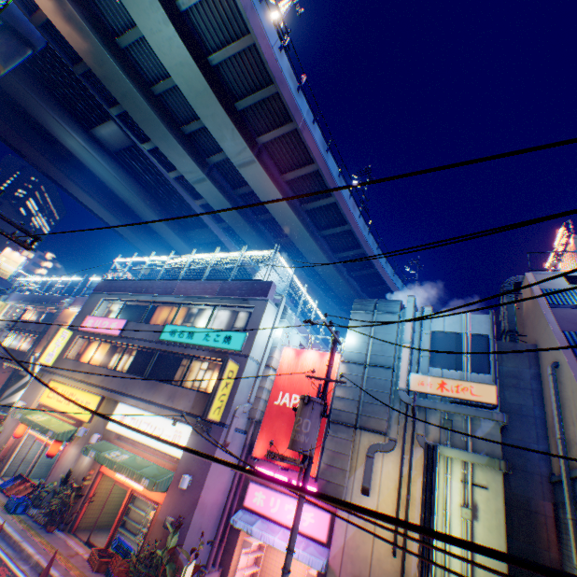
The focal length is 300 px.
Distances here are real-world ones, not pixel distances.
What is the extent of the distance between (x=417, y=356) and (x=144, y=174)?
31635 millimetres

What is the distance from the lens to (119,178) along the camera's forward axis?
3059 centimetres

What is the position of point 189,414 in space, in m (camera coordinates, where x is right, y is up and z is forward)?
(-4.45, -5.62, 13.40)

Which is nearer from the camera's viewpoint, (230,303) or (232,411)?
(232,411)

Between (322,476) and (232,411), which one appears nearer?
(322,476)

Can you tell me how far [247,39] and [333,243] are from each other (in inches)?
703

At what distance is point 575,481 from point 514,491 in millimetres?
3081

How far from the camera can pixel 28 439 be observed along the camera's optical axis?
1797cm

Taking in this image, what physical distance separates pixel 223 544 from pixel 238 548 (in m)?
0.75

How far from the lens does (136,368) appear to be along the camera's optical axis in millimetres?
17385

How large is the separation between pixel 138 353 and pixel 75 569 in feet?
31.7

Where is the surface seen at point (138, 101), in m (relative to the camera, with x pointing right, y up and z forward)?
(-10.30, 12.87, 20.52)

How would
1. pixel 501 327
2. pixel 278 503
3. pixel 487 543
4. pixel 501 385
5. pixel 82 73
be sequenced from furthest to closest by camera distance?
pixel 82 73
pixel 501 327
pixel 501 385
pixel 278 503
pixel 487 543

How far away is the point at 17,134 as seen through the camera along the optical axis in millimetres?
28904

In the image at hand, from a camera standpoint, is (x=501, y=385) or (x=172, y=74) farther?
(x=172, y=74)

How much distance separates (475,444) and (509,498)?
3031mm

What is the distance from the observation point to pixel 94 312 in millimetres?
21500

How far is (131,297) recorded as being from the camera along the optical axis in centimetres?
2046

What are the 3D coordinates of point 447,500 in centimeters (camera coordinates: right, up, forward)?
(511, -682, 961)

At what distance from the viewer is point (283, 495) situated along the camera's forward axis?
12114 mm

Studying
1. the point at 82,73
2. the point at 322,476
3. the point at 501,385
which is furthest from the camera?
the point at 82,73

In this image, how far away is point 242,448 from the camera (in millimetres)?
13068

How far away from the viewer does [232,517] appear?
39.2 feet
